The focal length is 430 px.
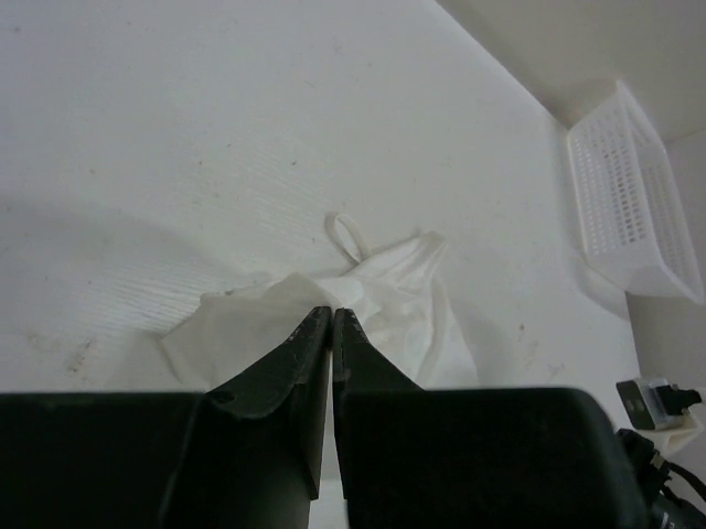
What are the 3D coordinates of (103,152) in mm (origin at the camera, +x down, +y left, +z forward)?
(-69, 141, 249)

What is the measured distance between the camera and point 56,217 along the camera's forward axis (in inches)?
8.87

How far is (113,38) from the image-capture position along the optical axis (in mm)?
269

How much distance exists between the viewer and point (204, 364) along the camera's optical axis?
0.25 meters

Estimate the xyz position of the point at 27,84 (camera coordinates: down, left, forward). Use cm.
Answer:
(-10.2, 17.3, 23.2)

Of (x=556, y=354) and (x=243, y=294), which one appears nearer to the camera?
(x=243, y=294)

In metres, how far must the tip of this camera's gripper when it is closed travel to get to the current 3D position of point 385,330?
0.19

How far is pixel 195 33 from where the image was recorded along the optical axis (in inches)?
12.24

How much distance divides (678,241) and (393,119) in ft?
2.12

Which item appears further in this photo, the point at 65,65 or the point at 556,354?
the point at 556,354

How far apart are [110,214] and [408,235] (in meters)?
0.26

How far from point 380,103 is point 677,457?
73.1 cm

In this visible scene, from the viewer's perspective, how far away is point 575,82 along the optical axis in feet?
2.36

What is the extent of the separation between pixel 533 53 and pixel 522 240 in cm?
33.2

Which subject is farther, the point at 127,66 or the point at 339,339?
the point at 127,66

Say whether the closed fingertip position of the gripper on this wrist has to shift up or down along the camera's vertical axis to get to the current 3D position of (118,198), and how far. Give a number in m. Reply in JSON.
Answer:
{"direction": "up", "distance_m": 0.058}

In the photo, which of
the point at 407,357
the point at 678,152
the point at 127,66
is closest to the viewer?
the point at 127,66

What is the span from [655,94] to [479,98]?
391 millimetres

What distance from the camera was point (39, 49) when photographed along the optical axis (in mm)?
240

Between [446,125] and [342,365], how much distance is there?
1.550 ft

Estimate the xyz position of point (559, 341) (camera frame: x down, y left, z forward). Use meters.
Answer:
(0.091, -0.279, 0.555)

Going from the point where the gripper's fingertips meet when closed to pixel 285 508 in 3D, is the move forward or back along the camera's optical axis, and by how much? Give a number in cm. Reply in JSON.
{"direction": "back", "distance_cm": 8.2}

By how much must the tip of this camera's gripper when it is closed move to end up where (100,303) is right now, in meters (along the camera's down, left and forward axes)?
(0.001, 0.126, 0.079)

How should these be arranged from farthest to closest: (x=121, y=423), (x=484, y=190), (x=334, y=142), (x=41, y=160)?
(x=484, y=190) → (x=334, y=142) → (x=41, y=160) → (x=121, y=423)

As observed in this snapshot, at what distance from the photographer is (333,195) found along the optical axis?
359 millimetres

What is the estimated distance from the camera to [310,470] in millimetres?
75

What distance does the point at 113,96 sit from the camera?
0.26 meters
